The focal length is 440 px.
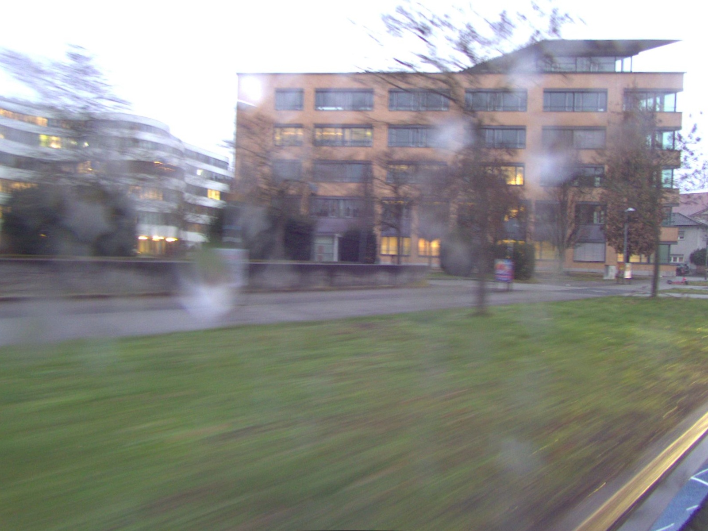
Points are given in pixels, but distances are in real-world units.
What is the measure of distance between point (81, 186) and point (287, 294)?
820 centimetres

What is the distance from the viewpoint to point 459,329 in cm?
782

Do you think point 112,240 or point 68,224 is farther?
point 112,240

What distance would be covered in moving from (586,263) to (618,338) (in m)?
38.8

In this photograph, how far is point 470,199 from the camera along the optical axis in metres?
25.8

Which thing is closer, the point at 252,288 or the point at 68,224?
the point at 252,288

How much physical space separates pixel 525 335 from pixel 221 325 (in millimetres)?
5198

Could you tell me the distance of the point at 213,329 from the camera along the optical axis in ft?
22.6

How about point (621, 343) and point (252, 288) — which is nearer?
point (621, 343)

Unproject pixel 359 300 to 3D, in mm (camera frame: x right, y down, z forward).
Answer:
(146, 894, 11740)

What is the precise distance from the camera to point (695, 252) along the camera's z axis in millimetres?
57867

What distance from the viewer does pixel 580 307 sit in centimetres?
1178

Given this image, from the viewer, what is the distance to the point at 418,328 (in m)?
7.43

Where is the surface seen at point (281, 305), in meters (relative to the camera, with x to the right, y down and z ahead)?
(-1.67, 0.89, 10.15)

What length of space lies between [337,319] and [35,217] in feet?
41.2

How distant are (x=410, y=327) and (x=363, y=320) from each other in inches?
37.8

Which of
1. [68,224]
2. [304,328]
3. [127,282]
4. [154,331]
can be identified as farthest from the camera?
[68,224]

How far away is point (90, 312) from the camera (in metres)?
7.95

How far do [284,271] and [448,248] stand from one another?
1302 centimetres

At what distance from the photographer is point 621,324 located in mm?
9297

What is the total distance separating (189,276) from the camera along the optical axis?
1175cm

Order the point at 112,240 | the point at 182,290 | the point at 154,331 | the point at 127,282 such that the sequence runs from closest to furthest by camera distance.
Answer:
the point at 154,331 → the point at 127,282 → the point at 182,290 → the point at 112,240

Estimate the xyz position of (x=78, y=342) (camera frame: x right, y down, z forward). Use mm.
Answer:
(-3512, 940, 5599)
